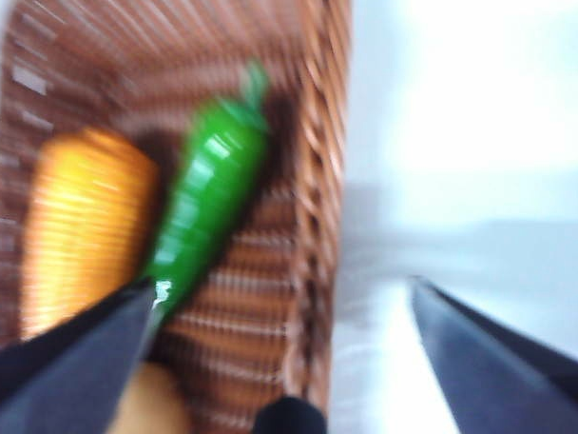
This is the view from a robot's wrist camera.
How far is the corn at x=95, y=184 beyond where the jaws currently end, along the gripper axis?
8.3 centimeters.

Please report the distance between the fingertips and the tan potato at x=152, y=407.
7.2 centimeters.

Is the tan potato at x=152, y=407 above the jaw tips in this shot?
No.

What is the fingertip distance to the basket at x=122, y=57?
19.1 centimeters.

